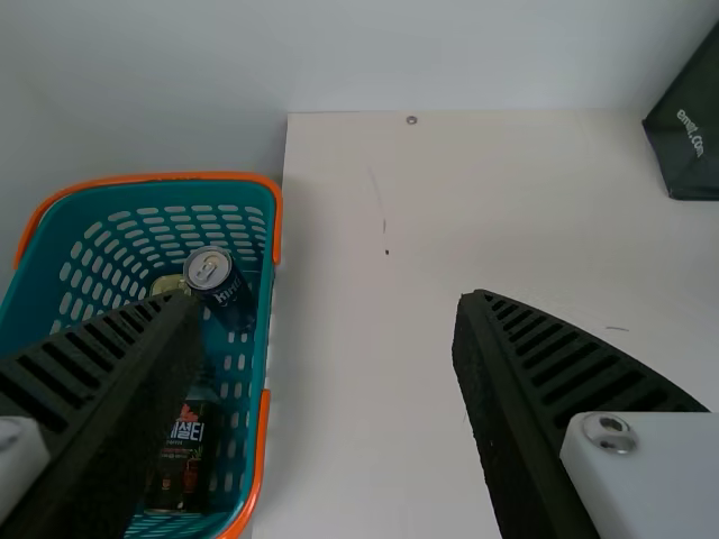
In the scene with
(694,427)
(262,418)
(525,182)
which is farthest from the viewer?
(525,182)

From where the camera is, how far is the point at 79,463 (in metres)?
0.066

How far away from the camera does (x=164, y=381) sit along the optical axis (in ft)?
0.314

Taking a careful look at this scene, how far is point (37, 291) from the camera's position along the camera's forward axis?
1.471 feet

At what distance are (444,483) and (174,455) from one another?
290 mm

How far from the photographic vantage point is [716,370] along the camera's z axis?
1.421 feet

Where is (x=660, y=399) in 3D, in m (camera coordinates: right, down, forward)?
(0.054, 0.024, 0.077)

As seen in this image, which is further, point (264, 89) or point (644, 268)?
point (264, 89)

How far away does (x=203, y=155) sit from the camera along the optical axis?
2.194ft

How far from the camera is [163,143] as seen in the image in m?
0.644

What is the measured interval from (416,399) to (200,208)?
13.59 inches

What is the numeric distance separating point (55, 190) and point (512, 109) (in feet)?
2.099

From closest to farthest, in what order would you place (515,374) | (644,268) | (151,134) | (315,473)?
(515,374) < (315,473) < (644,268) < (151,134)

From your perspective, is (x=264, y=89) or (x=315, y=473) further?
(x=264, y=89)

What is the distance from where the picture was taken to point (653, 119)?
1.844ft

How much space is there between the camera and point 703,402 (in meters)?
0.417

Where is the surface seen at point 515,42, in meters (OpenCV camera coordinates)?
(0.185, -0.262, 0.517)

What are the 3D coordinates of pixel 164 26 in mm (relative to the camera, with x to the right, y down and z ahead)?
(-220, -266, 489)

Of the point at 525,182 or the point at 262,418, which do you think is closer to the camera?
the point at 262,418

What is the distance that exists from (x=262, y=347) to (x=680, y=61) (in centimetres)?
60.3

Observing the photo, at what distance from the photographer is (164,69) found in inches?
21.15

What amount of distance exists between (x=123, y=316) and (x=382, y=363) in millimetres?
364

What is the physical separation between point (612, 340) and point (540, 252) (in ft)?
0.389
